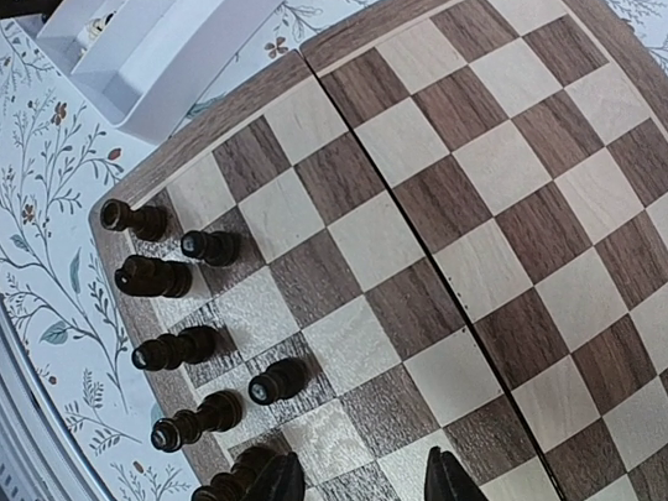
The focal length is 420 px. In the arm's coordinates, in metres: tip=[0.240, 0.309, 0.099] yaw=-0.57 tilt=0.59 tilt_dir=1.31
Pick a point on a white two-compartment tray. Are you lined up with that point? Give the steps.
White two-compartment tray: pixel (176, 29)
Where the gripper would land: (393, 409)
Error right in the picture ≈ -0.132 m
Error up in the picture ≈ 0.215 m
Picture right, in the arm's axes = (cos(yaw), sin(yaw)) = (cos(-0.57), sin(-0.57)) = (0.842, -0.540)
Picture up, in the arm's axes = (-sin(yaw), cos(yaw)) = (0.540, 0.842)
Move = error right × picture right + error up × picture up = -0.132 × (0.842, -0.540) + 0.215 × (0.540, 0.842) = (0.005, 0.252) m
Target = tip + move = (0.240, 0.309) + (0.005, 0.252) = (0.245, 0.561) m
Distance to move = √(0.005² + 0.252²) = 0.252 m
Lined up (within 0.02 m)? 0.252 ≥ 0.02, so no
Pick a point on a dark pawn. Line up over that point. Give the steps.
Dark pawn: pixel (218, 413)
Where the gripper would land: (393, 409)
Error right in the picture ≈ -0.069 m
Error up in the picture ≈ -0.003 m
Picture right, in the arm's axes = (cos(yaw), sin(yaw)) = (cos(-0.57), sin(-0.57)) = (0.842, -0.540)
Picture up, in the arm's axes = (-sin(yaw), cos(yaw)) = (0.540, 0.842)
Move = error right × picture right + error up × picture up = -0.069 × (0.842, -0.540) + (-0.003) × (0.540, 0.842) = (-0.060, 0.035) m
Target = tip + move = (0.240, 0.309) + (-0.060, 0.035) = (0.180, 0.344) m
Distance to move = √((-0.060)² + 0.035²) = 0.069 m
Lined up before moving (within 0.02 m)? 0.069 ≥ 0.02, so no
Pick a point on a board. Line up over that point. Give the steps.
Board: pixel (495, 252)
Where the gripper would land: (393, 409)
Error right in the picture ≈ 0.040 m
Error up in the picture ≈ 0.059 m
Picture right, in the arm's axes = (cos(yaw), sin(yaw)) = (cos(-0.57), sin(-0.57)) = (0.842, -0.540)
Picture up, in the arm's axes = (-sin(yaw), cos(yaw)) = (0.540, 0.842)
Move = error right × picture right + error up × picture up = 0.040 × (0.842, -0.540) + 0.059 × (0.540, 0.842) = (0.066, 0.028) m
Target = tip + move = (0.240, 0.309) + (0.066, 0.028) = (0.306, 0.337) m
Distance to move = √(0.066² + 0.028²) = 0.072 m
Lined up before moving (within 0.02 m)? 0.072 ≥ 0.02, so no
